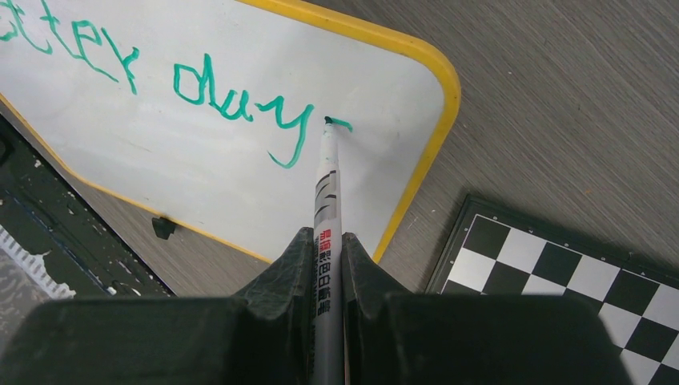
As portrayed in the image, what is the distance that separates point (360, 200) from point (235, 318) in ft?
0.578

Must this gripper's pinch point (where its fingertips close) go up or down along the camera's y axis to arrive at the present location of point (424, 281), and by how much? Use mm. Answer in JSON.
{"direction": "down", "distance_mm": 73}

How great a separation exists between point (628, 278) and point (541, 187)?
0.114 metres

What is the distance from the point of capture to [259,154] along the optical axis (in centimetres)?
21.6

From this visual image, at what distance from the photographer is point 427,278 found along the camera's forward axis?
1.224 ft

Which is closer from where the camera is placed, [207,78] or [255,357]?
[255,357]

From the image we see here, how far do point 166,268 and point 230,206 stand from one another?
0.184m

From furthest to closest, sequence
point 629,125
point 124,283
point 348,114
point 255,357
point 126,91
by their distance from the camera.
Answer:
point 124,283 > point 629,125 > point 126,91 > point 348,114 > point 255,357

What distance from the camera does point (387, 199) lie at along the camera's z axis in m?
0.202

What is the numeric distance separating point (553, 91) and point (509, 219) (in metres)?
0.131

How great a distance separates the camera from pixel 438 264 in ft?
1.141

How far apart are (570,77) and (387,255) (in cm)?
24.9

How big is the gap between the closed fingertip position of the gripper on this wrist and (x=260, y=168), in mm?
98

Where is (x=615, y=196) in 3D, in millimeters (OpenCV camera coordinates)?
(274, 0, 336)

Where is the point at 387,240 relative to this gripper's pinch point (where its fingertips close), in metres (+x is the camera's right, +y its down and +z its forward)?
(0.038, 0.011, 0.086)

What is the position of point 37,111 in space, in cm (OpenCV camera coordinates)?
(-25.1, -7.1, 28.9)

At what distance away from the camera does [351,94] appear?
15.2 centimetres

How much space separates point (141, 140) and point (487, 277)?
333mm

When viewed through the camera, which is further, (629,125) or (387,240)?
(629,125)

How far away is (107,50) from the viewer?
0.194 meters

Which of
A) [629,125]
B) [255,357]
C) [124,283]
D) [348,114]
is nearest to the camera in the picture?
[255,357]

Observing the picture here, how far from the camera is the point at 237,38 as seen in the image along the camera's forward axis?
15.2 cm

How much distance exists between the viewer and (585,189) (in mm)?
339

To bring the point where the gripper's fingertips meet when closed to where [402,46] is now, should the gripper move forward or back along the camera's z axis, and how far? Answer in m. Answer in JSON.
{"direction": "back", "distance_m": 0.024}

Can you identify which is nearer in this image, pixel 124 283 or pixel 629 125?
pixel 629 125

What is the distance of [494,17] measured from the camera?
0.329 m

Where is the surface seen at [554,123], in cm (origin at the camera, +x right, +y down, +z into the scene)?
(21.4, -7.1, 33.5)
